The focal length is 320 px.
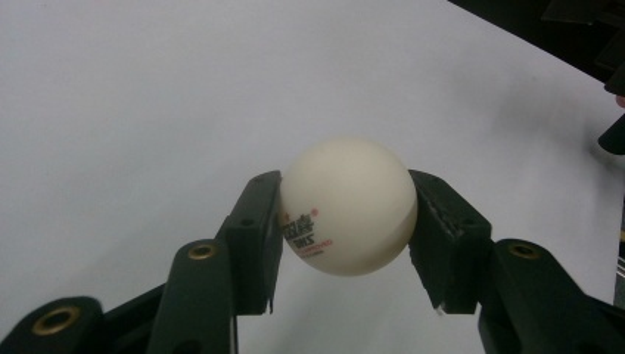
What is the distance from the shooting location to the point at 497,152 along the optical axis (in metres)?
0.274

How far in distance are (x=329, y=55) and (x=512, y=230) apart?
8.31 inches

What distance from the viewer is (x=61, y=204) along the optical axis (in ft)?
0.550

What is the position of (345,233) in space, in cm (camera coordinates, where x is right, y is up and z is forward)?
(0.7, -1.2, 7.0)

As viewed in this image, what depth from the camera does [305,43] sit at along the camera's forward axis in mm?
302

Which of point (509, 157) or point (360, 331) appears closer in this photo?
point (360, 331)

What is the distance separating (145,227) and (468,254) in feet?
0.532

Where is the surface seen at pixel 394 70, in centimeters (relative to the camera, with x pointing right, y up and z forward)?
(7.9, 10.4, 30.9)

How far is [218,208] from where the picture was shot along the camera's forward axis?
0.612 ft

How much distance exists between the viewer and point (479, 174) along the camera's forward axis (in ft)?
0.830

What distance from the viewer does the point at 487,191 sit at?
245mm

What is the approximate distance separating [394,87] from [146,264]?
24.2 cm

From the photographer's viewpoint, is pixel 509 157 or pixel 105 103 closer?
pixel 105 103

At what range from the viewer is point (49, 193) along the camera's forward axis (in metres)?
0.170

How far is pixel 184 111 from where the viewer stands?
22.3 centimetres

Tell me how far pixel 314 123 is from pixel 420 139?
8.9 cm

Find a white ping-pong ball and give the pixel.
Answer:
(347, 205)

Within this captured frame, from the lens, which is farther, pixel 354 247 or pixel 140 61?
pixel 140 61
